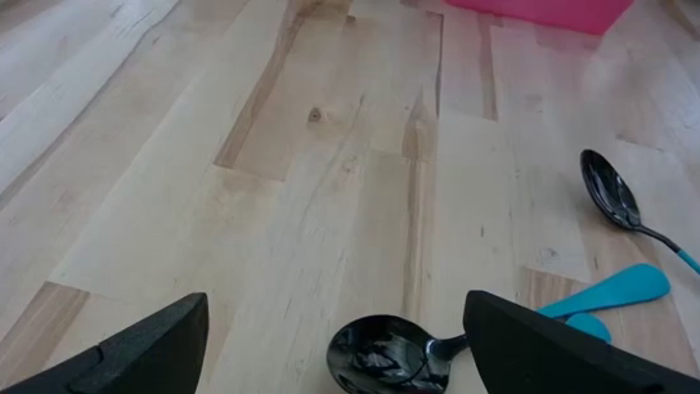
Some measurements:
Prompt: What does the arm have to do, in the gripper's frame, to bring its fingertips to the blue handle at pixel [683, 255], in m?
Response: right: 0.203 metres, down: 0.033 metres, forward: 0.116 metres

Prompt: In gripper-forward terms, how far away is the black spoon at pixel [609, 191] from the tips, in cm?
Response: approx. 14.3 centimetres

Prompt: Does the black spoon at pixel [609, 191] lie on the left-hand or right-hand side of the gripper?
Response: right

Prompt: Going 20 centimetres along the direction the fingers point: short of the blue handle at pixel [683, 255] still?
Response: no

